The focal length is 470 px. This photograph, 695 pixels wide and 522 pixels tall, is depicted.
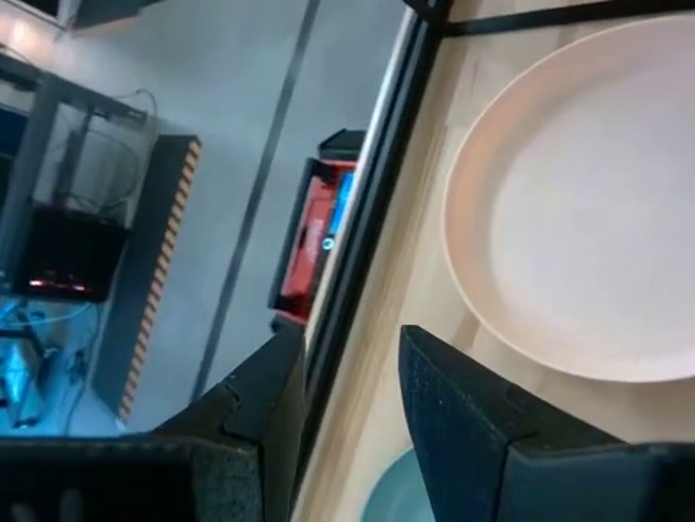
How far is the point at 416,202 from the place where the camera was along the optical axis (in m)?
0.348

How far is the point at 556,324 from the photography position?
10.63 inches

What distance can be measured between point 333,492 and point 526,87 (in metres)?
0.308

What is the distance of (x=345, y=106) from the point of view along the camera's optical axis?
1.656 meters

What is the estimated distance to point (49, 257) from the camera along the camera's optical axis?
91.94 inches

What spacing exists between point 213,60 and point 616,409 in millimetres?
2480

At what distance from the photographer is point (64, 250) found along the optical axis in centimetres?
236.8

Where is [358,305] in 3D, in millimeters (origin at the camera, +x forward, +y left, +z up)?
(364, -8, -34)

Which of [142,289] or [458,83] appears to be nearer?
[458,83]

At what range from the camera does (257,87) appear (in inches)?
79.92

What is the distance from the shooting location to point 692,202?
0.794 feet

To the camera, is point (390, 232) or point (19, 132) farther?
point (19, 132)

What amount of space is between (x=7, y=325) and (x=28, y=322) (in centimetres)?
11.4

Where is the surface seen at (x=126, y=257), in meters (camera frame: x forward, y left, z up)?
(2.540, 1.236, 0.020)

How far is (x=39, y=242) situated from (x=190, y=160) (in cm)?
89.0

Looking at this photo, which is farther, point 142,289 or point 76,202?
point 76,202

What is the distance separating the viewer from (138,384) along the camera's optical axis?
7.293 ft

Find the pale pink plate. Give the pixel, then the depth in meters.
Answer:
[616,189], 0.265 meters
